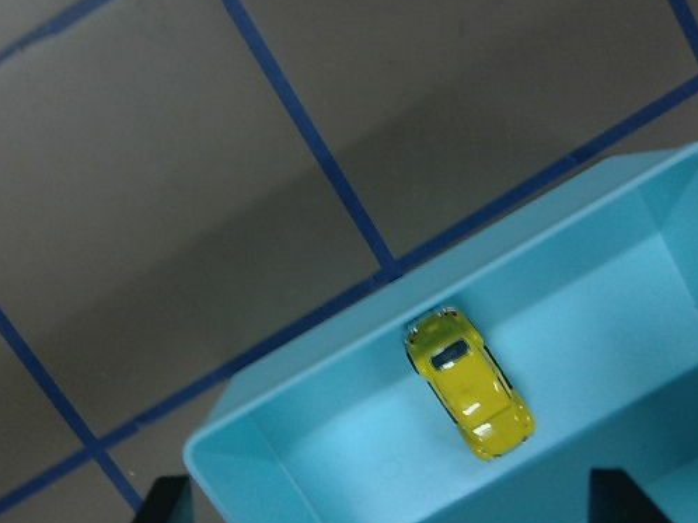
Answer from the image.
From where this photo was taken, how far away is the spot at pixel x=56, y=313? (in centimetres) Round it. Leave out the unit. 43
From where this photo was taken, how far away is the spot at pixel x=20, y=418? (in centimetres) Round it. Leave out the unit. 44
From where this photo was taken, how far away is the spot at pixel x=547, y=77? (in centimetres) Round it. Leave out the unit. 41
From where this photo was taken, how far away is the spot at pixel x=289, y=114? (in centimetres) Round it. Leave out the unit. 41
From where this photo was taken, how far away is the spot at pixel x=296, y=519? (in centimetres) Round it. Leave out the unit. 43
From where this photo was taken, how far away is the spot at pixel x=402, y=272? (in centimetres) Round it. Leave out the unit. 43
